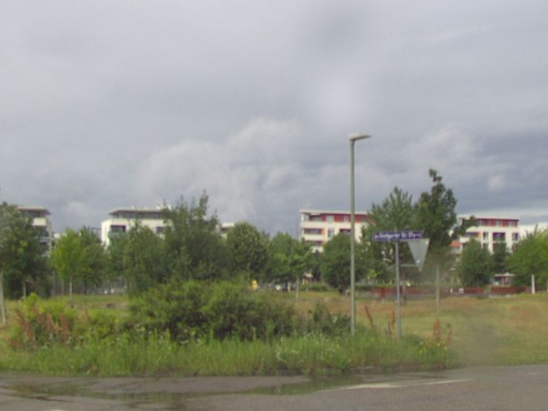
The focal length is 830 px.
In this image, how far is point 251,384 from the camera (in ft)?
53.8

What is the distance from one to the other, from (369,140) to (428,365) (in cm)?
529

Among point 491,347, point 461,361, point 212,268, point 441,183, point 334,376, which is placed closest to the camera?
point 334,376

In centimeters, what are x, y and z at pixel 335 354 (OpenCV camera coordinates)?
(136, 317, 1796)

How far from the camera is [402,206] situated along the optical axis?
5154 centimetres

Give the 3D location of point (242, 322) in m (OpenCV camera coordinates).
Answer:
(-0.75, 2.75, 19.84)

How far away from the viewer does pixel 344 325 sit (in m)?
20.9

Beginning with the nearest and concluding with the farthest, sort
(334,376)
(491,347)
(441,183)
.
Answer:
(334,376) < (491,347) < (441,183)

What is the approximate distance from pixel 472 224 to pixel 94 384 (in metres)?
24.4

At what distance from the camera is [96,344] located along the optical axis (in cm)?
1813

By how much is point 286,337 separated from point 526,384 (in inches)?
250

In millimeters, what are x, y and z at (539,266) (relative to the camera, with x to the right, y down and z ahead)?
(23539, 5242, 73425)

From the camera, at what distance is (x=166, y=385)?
621 inches

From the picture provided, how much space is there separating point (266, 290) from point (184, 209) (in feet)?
11.7

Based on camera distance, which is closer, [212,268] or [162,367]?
[162,367]

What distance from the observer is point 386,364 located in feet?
58.7

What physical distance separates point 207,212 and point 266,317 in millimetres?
4084

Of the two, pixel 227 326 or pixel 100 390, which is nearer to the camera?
pixel 100 390

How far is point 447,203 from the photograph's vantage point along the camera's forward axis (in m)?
38.9

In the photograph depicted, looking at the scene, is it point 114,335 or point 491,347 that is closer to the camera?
point 114,335

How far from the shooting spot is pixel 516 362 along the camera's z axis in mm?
20000

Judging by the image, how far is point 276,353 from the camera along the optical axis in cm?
1791

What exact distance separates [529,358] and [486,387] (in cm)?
710
